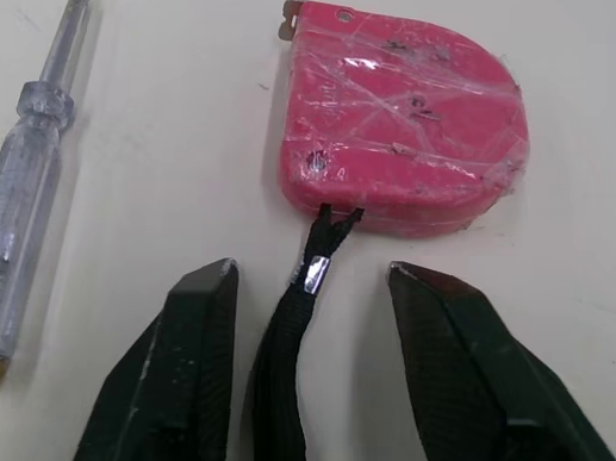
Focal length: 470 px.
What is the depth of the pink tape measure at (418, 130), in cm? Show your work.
True size ~ 5.7 cm
Edge pixels: (287, 105), (527, 151)
Size in pixels = sqrt((527 - 287)**2 + (151 - 105)**2) = 244 px
Depth = focal length * true size / size in pixels = 470 * 5.7 / 244 = 11.0 cm
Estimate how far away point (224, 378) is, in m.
0.09
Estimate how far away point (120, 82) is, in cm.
12.7
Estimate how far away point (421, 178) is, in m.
0.10
